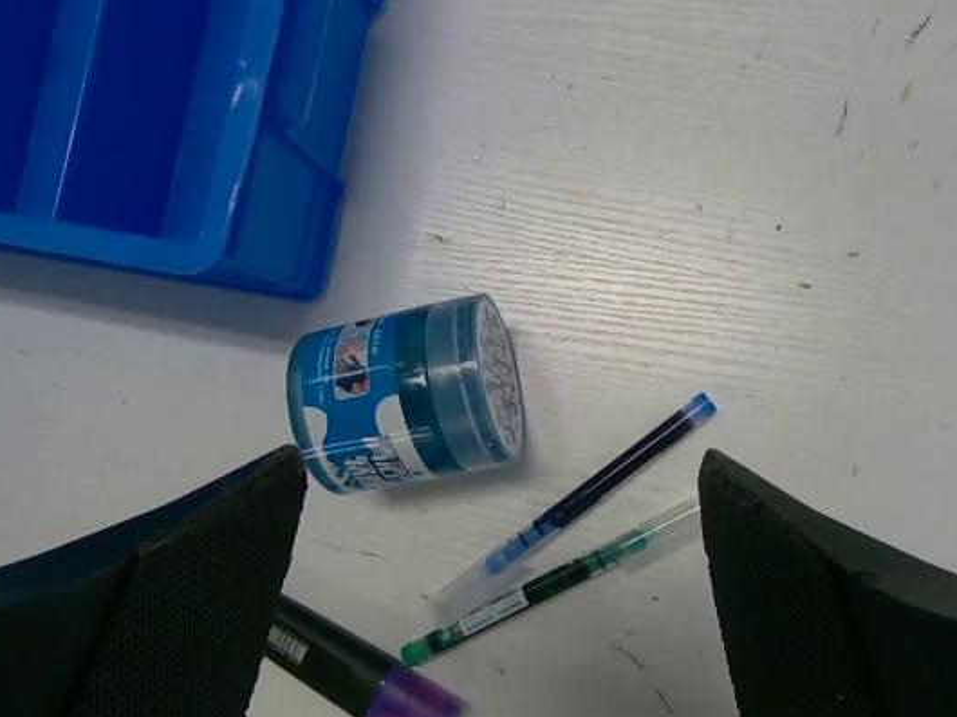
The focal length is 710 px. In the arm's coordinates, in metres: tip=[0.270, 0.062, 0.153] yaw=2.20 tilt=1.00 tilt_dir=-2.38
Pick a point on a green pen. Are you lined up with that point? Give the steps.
Green pen: at (670, 530)
Spot straight below the gripper: (581, 461)
Gap right in the picture ≈ 0.035 m
Gap up in the picture ≈ -0.027 m
Picture right, in the arm's axes = (cos(yaw), sin(yaw)) = (cos(2.20), sin(2.20)) = (-0.589, 0.808)
Picture up, in the arm's axes = (-sin(yaw), cos(yaw)) = (-0.808, -0.589)
Move = gap right × picture right + gap up × picture up = 0.035 × (-0.589, 0.808) + (-0.027) × (-0.808, -0.589) = (0.001, 0.044) m
Target = tip + move = (0.270, 0.062) + (0.001, 0.044) = (0.271, 0.106) m
Distance to move = √(0.001² + 0.044²) = 0.044 m
Lined up (within 0.02 m)? 0.044 ≥ 0.02, so no
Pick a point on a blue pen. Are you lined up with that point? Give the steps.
Blue pen: at (486, 578)
Spot straight below the gripper: (581, 461)
Gap right in the picture ≈ -0.039 m
Gap up in the picture ≈ -0.048 m
Picture right, in the arm's axes = (cos(yaw), sin(yaw)) = (cos(2.20), sin(2.20)) = (-0.589, 0.808)
Picture up, in the arm's axes = (-sin(yaw), cos(yaw)) = (-0.808, -0.589)
Move = gap right × picture right + gap up × picture up = -0.039 × (-0.589, 0.808) + (-0.048) × (-0.808, -0.589) = (0.062, -0.003) m
Target = tip + move = (0.270, 0.062) + (0.062, -0.003) = (0.332, 0.059) m
Distance to move = √(0.062² + (-0.003)²) = 0.062 m
Lined up (within 0.02 m)? 0.062 ≥ 0.02, so no
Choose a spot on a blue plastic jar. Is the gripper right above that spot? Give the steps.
Blue plastic jar: at (403, 398)
Spot straight below the gripper: (581, 461)
Gap right in the picture ≈ -0.052 m
Gap up in the picture ≈ 0.020 m
Picture right, in the arm's axes = (cos(yaw), sin(yaw)) = (cos(2.20), sin(2.20)) = (-0.589, 0.808)
Picture up, in the arm's axes = (-sin(yaw), cos(yaw)) = (-0.808, -0.589)
Move = gap right × picture right + gap up × picture up = -0.052 × (-0.589, 0.808) + 0.020 × (-0.808, -0.589) = (0.014, -0.054) m
Target = tip + move = (0.270, 0.062) + (0.014, -0.054) = (0.284, 0.008) m
Distance to move = √(0.014² + (-0.054)²) = 0.056 m
Lined up (within 0.02 m)? 0.056 ≥ 0.02, so no
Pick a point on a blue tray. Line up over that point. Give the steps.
Blue tray: at (154, 94)
Spot straight below the gripper: (581, 461)
Gap right in the picture ≈ -0.183 m
Gap up in the picture ≈ 0.157 m
Picture right, in the arm's axes = (cos(yaw), sin(yaw)) = (cos(2.20), sin(2.20)) = (-0.589, 0.808)
Picture up, in the arm's axes = (-sin(yaw), cos(yaw)) = (-0.808, -0.589)
Move = gap right × picture right + gap up × picture up = -0.183 × (-0.589, 0.808) + 0.157 × (-0.808, -0.589) = (-0.019, -0.240) m
Target = tip + move = (0.270, 0.062) + (-0.019, -0.240) = (0.251, -0.178) m
Distance to move = √((-0.019)² + (-0.240)²) = 0.241 m
Lined up before the move (within 0.02 m)? 0.241 ≥ 0.02, so no
